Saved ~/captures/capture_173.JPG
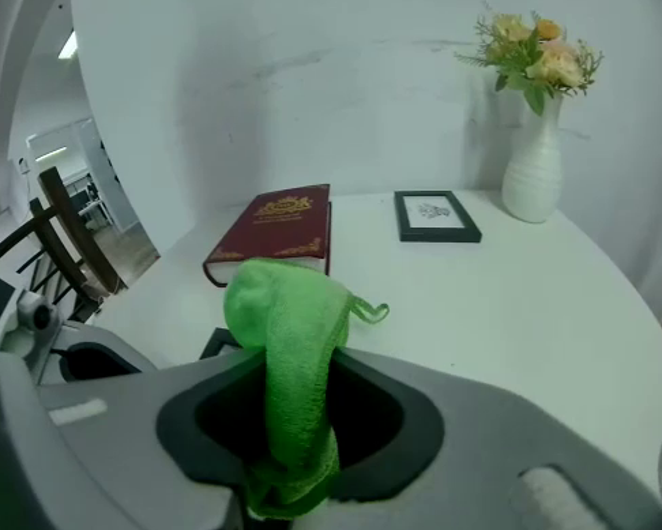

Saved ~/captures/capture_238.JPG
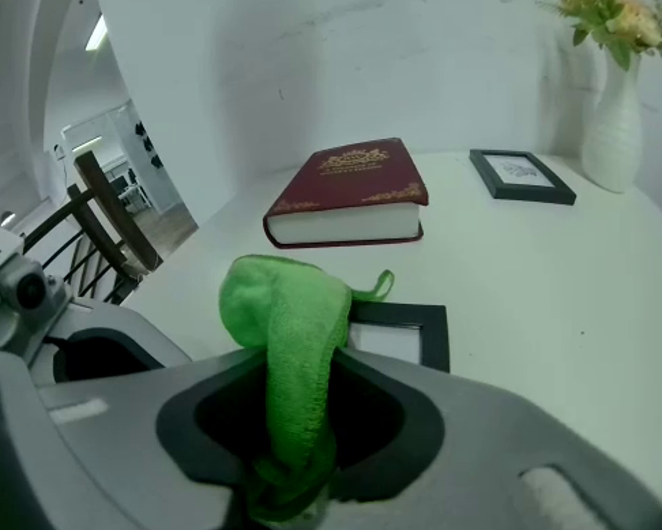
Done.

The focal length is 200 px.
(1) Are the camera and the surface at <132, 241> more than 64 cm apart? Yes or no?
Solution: Yes
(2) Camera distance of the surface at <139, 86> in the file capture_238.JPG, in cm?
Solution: 33.2 cm.
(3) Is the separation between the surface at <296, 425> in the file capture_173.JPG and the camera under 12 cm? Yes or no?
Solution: Yes
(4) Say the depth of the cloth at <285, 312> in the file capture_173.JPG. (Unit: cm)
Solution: Roughly 10.1 cm from the viewpoint.
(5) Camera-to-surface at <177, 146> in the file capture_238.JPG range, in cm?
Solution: 47.5 cm or so.
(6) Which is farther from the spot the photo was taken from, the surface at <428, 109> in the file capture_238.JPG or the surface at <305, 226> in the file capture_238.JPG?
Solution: That's the surface at <428, 109> in the file capture_238.JPG.
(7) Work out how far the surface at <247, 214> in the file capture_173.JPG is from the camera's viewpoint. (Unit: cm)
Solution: I'd estimate 32.1 cm.
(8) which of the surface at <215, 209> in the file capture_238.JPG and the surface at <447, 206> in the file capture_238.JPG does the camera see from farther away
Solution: The surface at <215, 209> in the file capture_238.JPG.
